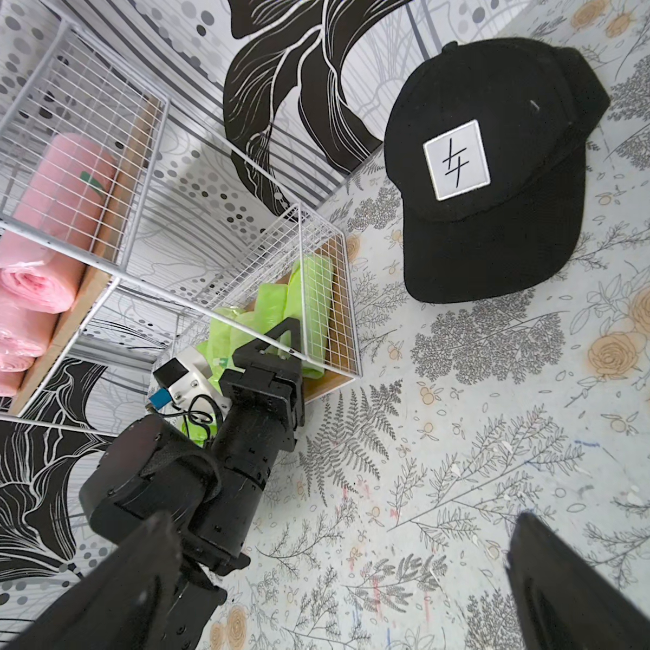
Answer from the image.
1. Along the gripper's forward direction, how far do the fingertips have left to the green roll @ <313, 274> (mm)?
329
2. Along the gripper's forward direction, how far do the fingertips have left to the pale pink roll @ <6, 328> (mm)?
178
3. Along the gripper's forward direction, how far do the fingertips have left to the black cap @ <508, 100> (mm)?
266
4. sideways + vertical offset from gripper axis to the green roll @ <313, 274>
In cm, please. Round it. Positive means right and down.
[-4, 5]
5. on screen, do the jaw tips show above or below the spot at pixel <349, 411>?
below
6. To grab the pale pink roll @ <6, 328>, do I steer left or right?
left
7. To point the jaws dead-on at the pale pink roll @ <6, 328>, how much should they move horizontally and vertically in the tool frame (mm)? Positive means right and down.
[-253, 36]
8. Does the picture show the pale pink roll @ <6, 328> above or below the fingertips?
above
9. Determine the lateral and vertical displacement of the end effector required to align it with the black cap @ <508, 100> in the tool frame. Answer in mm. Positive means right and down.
[126, -107]
